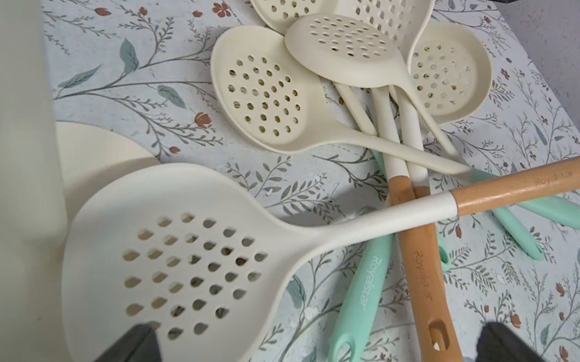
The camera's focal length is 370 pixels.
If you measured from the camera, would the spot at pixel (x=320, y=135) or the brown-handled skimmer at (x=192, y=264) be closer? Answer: the brown-handled skimmer at (x=192, y=264)
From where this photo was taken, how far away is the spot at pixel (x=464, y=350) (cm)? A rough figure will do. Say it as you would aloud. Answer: twenty-eight centimetres
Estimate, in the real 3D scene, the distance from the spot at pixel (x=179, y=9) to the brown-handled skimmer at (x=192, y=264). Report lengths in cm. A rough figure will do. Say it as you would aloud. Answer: twenty centimetres
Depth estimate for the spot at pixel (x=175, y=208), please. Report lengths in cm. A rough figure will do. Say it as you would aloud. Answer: twenty-three centimetres
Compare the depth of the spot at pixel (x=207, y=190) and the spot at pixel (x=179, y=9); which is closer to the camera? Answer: the spot at pixel (x=207, y=190)
